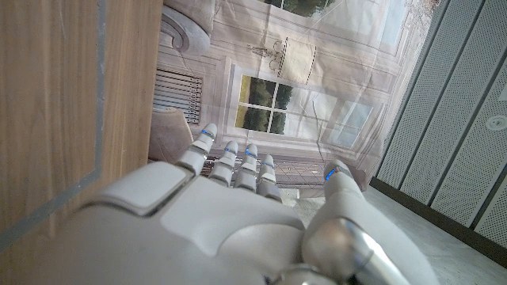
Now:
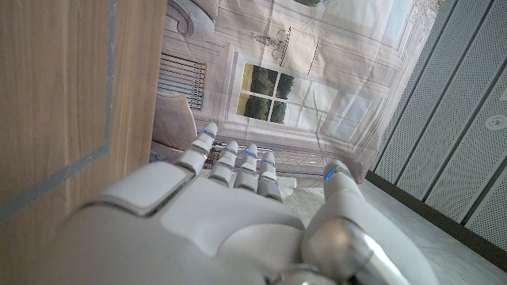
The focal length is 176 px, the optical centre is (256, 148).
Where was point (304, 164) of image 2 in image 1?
[306, 174]
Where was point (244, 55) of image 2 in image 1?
[241, 67]
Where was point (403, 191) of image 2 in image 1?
[407, 196]
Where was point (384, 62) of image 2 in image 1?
[383, 68]
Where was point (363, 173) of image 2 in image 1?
[366, 181]
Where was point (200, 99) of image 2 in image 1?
[197, 113]
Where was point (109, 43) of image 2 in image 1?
[99, 63]
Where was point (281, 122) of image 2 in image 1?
[281, 132]
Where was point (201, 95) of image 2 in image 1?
[198, 109]
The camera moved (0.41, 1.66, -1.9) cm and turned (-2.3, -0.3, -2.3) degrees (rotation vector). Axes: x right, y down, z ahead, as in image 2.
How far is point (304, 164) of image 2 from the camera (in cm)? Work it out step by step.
Match in image 1: (306, 174)
Lens distortion: small
Corrected for the turn = (306, 174) rotated by (2.3, 0.3, 2.3) degrees = (306, 169)
Shift in y = 169 − 164 = 5 px, too small to triangulate
Estimated depth ≈ 76.1 cm
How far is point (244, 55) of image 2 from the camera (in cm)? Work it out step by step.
Match in image 1: (241, 67)
Lens distortion: small, but non-square pixels can throw off triangulation
Estimated depth ≈ 56.9 cm
